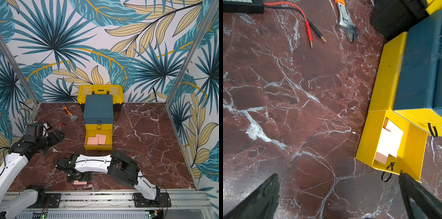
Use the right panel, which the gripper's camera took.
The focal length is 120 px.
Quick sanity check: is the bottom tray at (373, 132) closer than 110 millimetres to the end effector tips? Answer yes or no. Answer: no
